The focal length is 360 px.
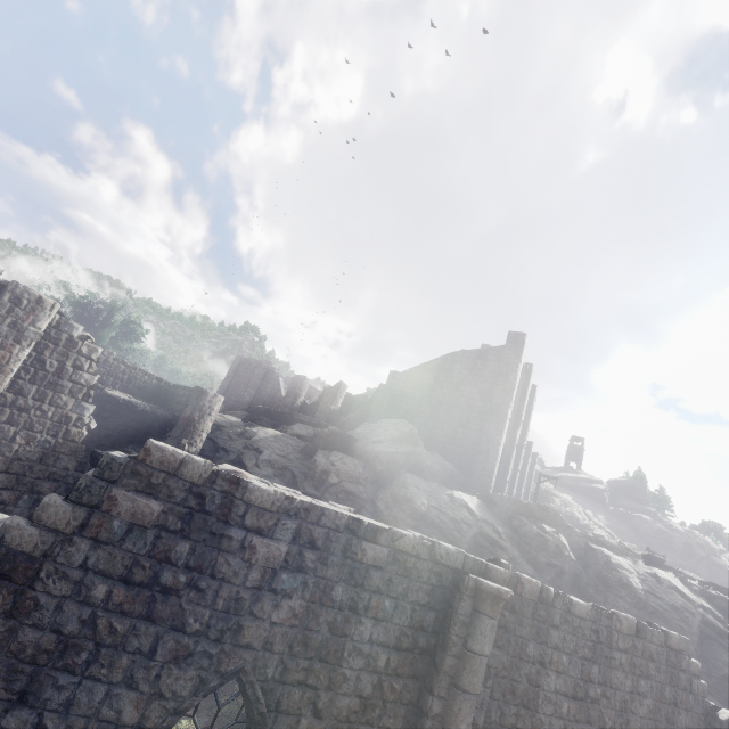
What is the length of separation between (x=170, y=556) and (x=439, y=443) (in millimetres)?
23423

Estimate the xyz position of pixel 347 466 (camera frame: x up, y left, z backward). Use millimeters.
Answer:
(-5624, 911, -20109)

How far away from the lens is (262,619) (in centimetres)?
614

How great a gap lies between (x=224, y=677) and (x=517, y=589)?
6153mm

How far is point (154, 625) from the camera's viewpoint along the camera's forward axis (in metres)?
5.57

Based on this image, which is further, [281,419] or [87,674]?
[281,419]

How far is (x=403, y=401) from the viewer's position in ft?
99.7

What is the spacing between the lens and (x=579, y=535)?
66.7ft

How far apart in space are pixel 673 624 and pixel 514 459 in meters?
16.2

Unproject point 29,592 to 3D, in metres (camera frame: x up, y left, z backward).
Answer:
(-3.20, 4.71, -5.11)

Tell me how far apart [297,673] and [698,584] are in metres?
25.7

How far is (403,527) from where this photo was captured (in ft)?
56.7

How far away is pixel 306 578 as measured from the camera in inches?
257

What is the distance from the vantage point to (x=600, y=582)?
17.8 m

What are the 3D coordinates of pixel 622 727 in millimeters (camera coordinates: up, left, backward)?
(-8779, -6243, -8820)

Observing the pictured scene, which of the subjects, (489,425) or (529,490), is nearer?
(489,425)

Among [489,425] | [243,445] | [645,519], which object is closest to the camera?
[243,445]

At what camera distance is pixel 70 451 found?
13031 millimetres

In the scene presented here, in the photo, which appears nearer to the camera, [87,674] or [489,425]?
[87,674]

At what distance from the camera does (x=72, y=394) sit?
12.9 m

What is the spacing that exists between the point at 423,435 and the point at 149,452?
2407 cm

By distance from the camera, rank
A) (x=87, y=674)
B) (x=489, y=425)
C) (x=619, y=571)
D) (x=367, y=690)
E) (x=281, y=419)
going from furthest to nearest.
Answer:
(x=281, y=419), (x=489, y=425), (x=619, y=571), (x=367, y=690), (x=87, y=674)

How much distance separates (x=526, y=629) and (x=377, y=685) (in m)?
3.74
